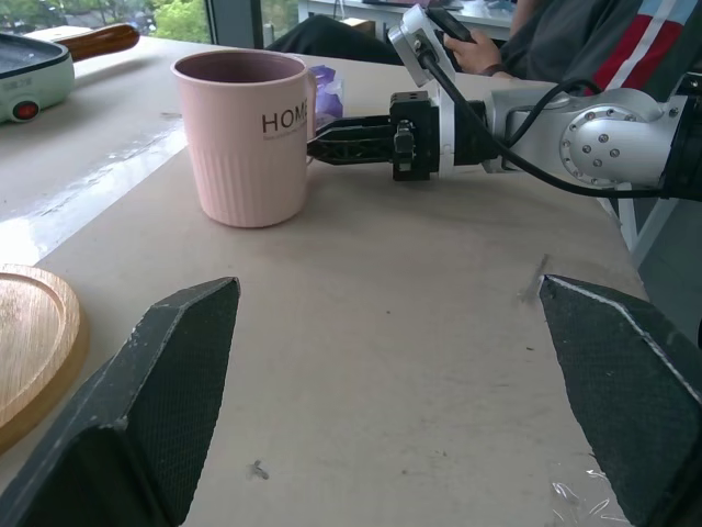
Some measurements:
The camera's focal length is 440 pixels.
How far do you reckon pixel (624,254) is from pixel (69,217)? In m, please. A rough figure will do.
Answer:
0.38 m
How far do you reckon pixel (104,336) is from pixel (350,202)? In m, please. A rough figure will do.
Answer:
0.19 m
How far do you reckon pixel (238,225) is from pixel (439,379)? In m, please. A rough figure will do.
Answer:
0.17 m
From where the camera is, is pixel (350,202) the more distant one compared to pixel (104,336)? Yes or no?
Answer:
yes
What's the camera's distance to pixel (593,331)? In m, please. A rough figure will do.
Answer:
0.08 m
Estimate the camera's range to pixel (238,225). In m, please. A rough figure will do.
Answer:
0.29 m
